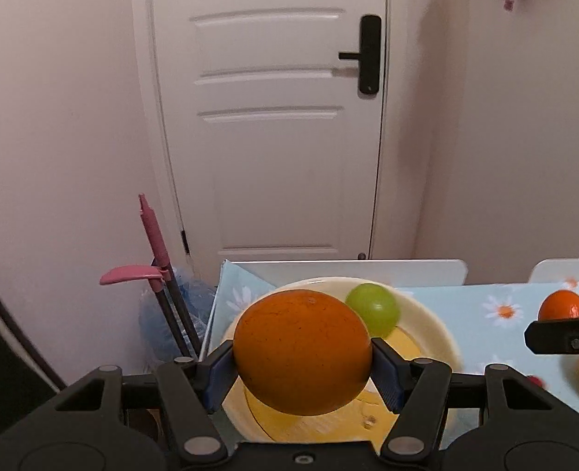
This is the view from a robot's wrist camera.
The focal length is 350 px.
How far is the table seen at (470, 313) to pixel (169, 239)?
A) 124.2 centimeters
B) 65.5 centimeters
A

How far away from the viewer does pixel (169, 239) sit?
A) 136.3 centimeters
B) 266.1 centimeters
C) 519.8 centimeters
A

Which one's further back, the table seen at (470, 313) or pixel (170, 131)?
A) the table seen at (470, 313)
B) pixel (170, 131)
B

distance camera pixel (406, 151)
A) 116.0 centimeters
B) 173.0 centimeters
A

